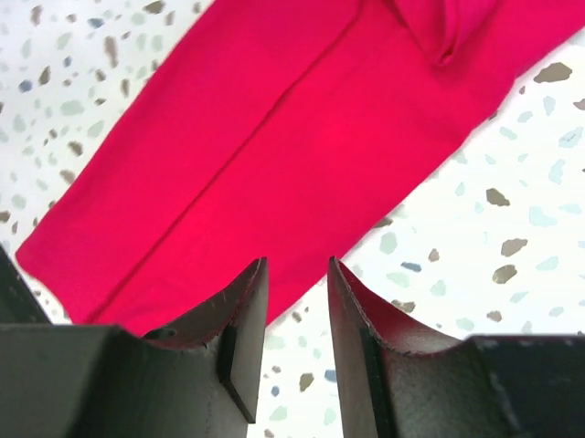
sideways move to the soft matte cloth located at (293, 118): 0.4 centimeters left
gripper advance to level with the soft matte cloth: 18.3 centimeters
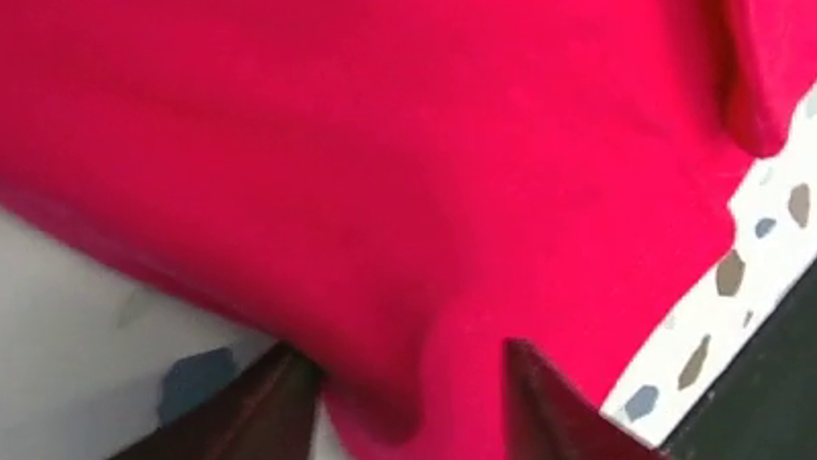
sideways move to the red fabric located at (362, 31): 0.6 centimeters left
gripper advance to level with the red fabric: 3.3 centimeters
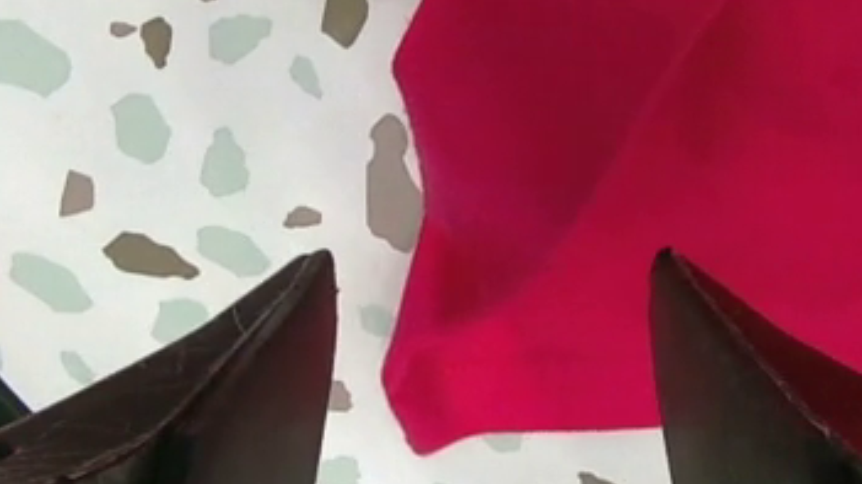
sideways move to the red cloth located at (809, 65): 5.1 centimeters right
gripper advance to level with the red cloth: 2.8 centimeters
